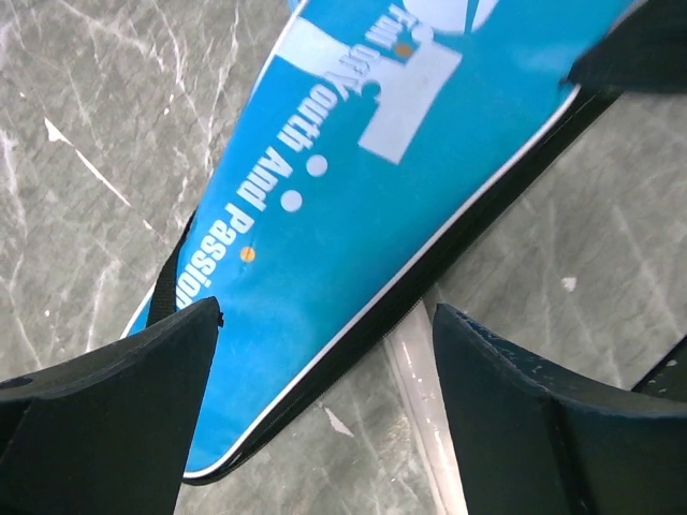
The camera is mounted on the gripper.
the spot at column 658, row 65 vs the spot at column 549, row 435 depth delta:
11.0 centimetres.
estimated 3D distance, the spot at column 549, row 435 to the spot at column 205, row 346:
10.5 centimetres.
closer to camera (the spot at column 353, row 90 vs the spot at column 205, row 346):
The spot at column 205, row 346.
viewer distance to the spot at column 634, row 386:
26.3 centimetres.
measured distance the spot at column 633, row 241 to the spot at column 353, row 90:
20.2 centimetres.
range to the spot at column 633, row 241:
26.8 centimetres.
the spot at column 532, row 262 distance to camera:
27.4 centimetres.
